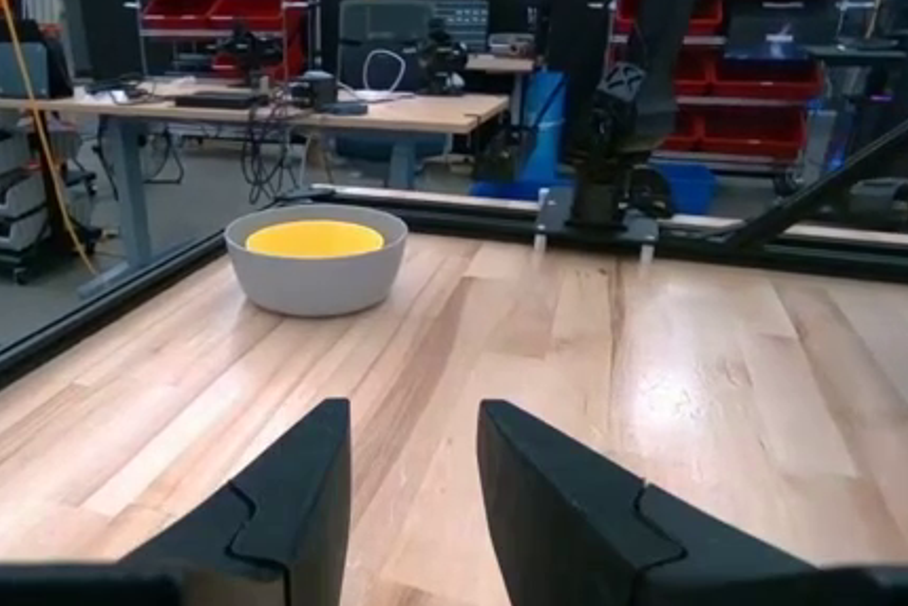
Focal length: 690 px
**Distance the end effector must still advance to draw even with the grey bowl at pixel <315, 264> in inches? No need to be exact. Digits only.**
17

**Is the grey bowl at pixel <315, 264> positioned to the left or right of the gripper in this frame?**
left

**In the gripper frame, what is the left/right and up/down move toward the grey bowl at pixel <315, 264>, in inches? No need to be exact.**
left by 2 / down by 4

